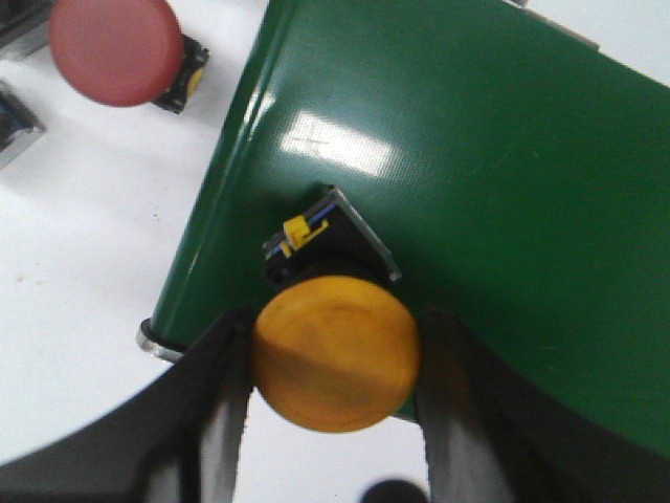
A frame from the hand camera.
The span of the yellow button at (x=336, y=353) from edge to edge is 0.038 m.
